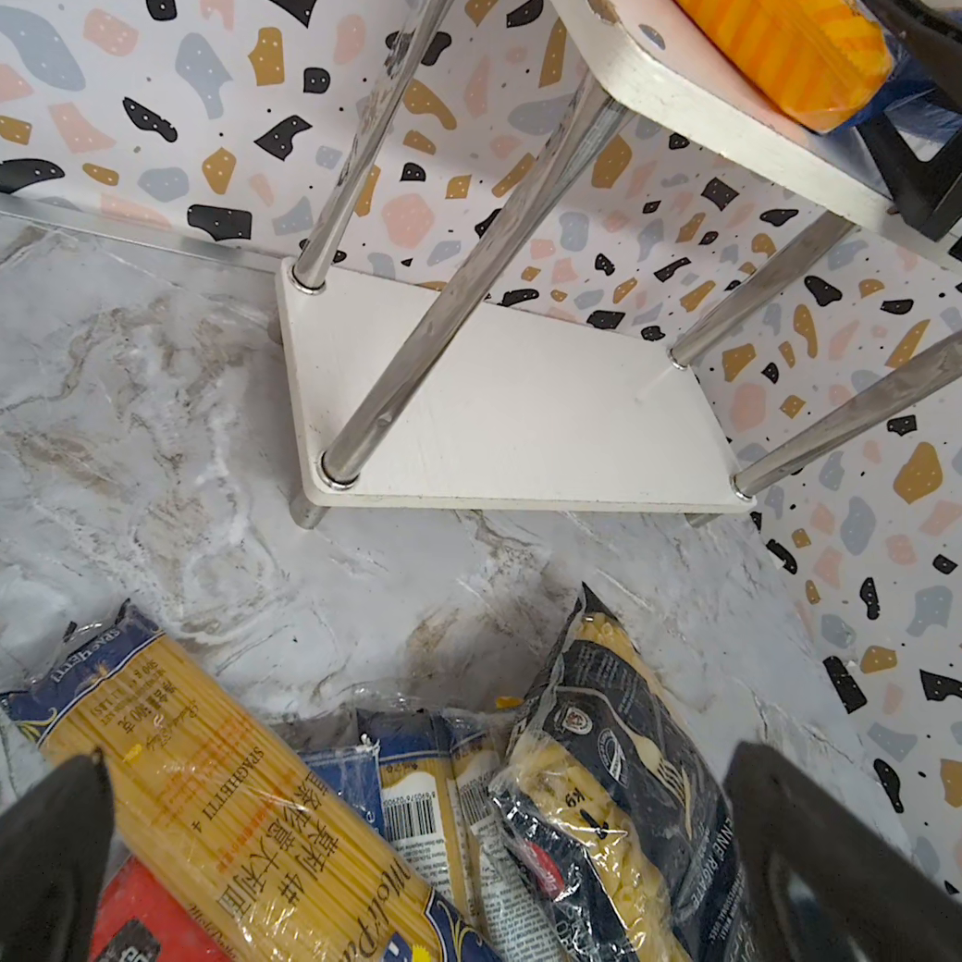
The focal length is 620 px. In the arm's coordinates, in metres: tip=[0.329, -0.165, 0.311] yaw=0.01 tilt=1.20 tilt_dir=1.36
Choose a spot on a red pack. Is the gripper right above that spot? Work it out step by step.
Red pack: at (148, 929)
Spot straight below the gripper: (117, 925)
Gap right in the picture ≈ 0.010 m
Gap up in the picture ≈ -0.002 m
Picture right, in the arm's axes = (cos(yaw), sin(yaw)) = (cos(0.01), sin(0.01)) = (1.000, 0.010)
Picture up, in the arm's axes = (-sin(yaw), cos(yaw)) = (-0.010, 1.000)
Move = gap right × picture right + gap up × picture up = 0.010 × (1.000, 0.010) + (-0.002) × (-0.010, 1.000) = (0.010, -0.002) m
Target = tip + move = (0.329, -0.165) + (0.010, -0.002) = (0.339, -0.167) m
Distance to move = √(0.010² + (-0.002)²) = 0.010 m
Lined up (within 0.02 m)? 0.010 < 0.02, so yes
